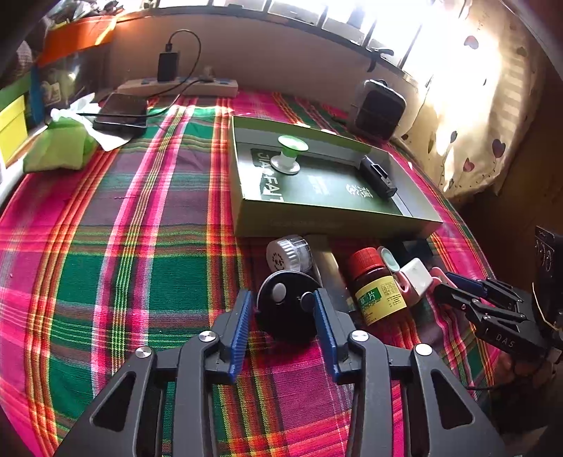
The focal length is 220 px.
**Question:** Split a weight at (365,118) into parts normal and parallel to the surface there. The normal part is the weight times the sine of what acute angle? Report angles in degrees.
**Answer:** 6 degrees

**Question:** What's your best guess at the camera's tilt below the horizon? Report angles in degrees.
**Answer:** 46 degrees

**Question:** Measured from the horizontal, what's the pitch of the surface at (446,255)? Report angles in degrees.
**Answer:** 0 degrees

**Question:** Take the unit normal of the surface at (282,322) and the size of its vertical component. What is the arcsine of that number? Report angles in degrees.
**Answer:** 58 degrees

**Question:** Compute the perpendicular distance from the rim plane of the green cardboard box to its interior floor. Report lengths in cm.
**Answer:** 3.6 cm

